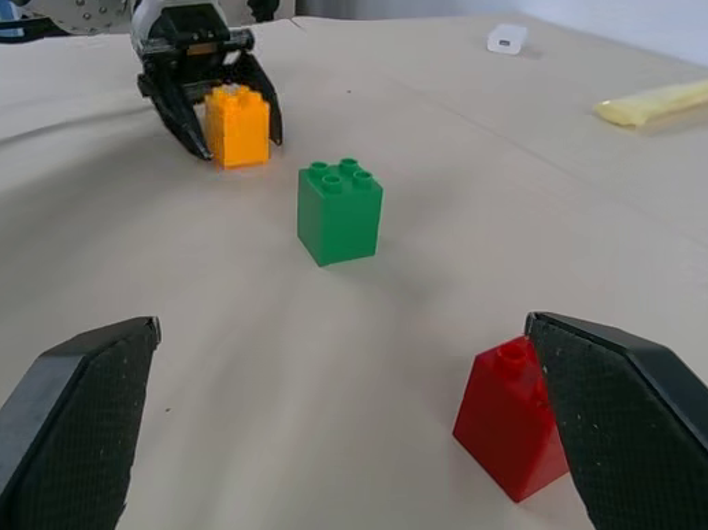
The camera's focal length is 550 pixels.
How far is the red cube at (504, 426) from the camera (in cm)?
16.3
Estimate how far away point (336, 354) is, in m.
0.214
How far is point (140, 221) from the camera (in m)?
0.293
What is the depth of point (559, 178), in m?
0.354
